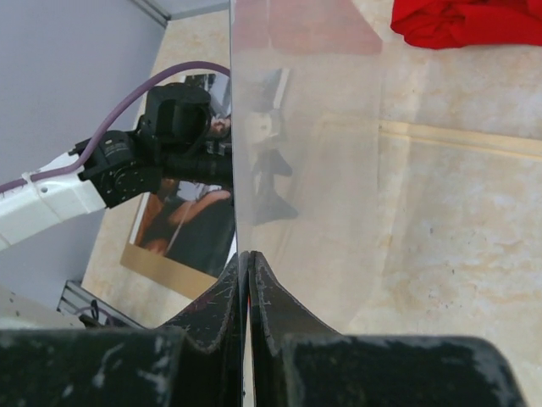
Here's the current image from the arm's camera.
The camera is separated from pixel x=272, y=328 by seven centimetres.
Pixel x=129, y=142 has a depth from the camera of forty-two centimetres.
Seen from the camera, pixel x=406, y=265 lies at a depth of forty-eight centimetres.
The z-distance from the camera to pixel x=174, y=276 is seventy centimetres.
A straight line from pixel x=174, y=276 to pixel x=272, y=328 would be sixty-six centimetres long.
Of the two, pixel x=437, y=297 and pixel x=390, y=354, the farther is pixel x=437, y=297.
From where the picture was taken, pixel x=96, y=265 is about eighty-five centimetres away.
